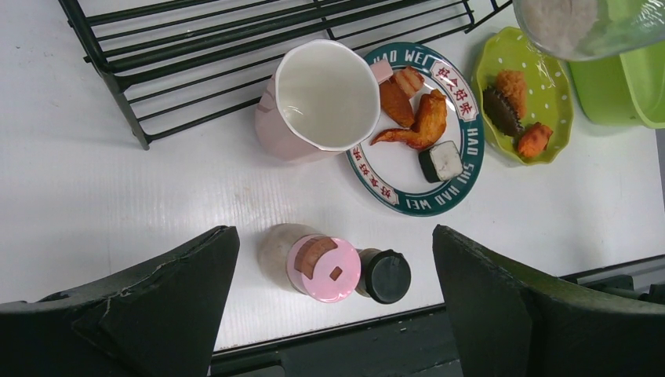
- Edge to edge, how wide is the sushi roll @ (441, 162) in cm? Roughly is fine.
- 5 cm
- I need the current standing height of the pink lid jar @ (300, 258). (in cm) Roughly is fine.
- 11 cm
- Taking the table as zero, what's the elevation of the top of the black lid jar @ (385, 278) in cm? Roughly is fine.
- 11 cm
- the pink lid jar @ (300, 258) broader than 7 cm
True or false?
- false
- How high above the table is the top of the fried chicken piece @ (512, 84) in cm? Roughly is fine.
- 4 cm
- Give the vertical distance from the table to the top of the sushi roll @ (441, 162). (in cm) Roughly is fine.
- 3 cm
